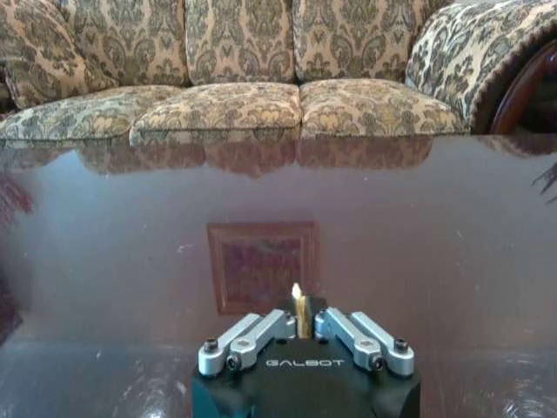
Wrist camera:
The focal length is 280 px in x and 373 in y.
camera to the surface at [156, 266] distance pls
Give it in cm.
29.8 centimetres or so.

Say which is more distant from the camera: the surface at [77, 106] or the surface at [470, 215].
That's the surface at [77, 106].

closer one? the surface at [442, 203] / the surface at [285, 22]
The surface at [442, 203] is closer to the camera.

Which sits further from the lens, the surface at [362, 233] or the surface at [335, 69]?
The surface at [335, 69] is the more distant one.

